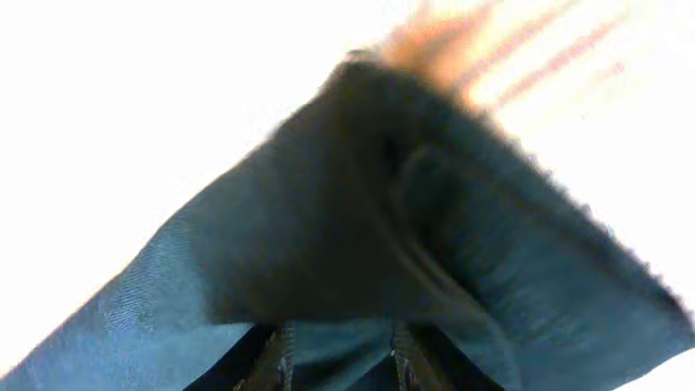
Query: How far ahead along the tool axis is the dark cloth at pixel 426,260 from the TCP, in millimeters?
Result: 8 mm
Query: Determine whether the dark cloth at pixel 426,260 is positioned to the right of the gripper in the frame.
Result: Yes
